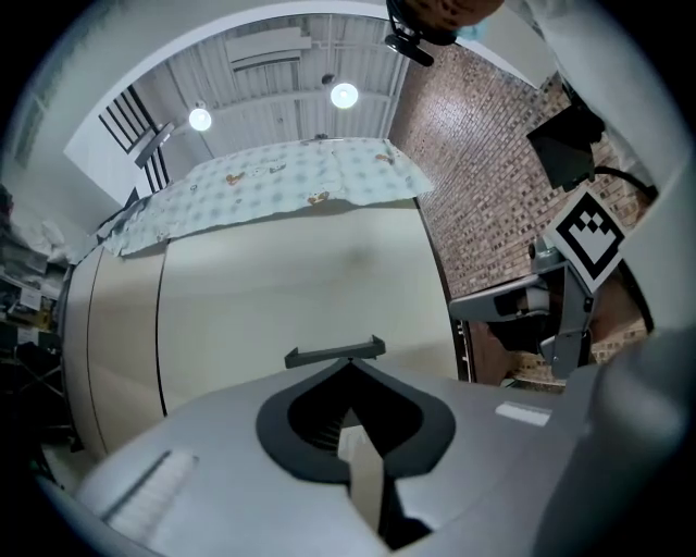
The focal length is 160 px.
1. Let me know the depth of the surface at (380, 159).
The camera is 53.1 centimetres from the surface at (380, 159).
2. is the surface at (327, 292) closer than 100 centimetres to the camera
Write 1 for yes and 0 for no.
1
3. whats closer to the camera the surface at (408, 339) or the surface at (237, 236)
I'd say the surface at (408, 339).
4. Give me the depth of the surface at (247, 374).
32.0 centimetres from the camera.
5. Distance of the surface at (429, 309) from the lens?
That's 39.1 centimetres.
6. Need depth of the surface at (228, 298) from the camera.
About 37.1 centimetres from the camera.
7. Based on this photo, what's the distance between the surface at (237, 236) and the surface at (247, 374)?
Close to 37.5 centimetres.
